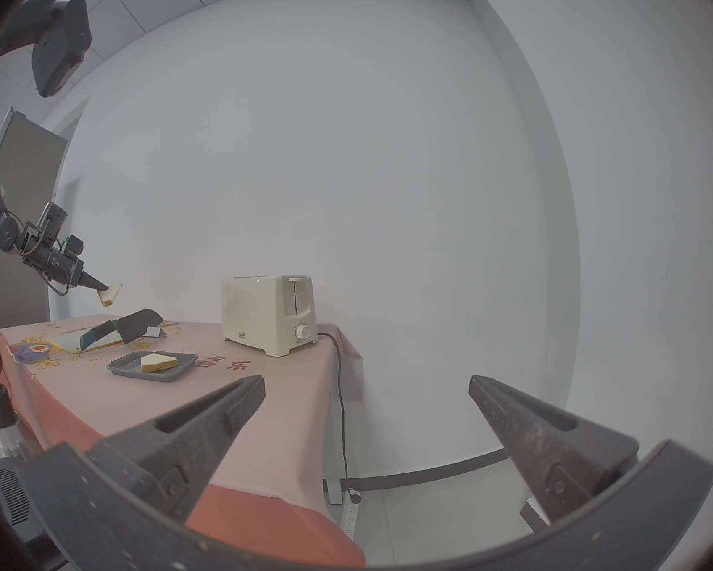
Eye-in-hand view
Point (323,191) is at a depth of seventy centimetres.
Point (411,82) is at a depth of sixty-nine centimetres.
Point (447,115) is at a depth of seventy centimetres.
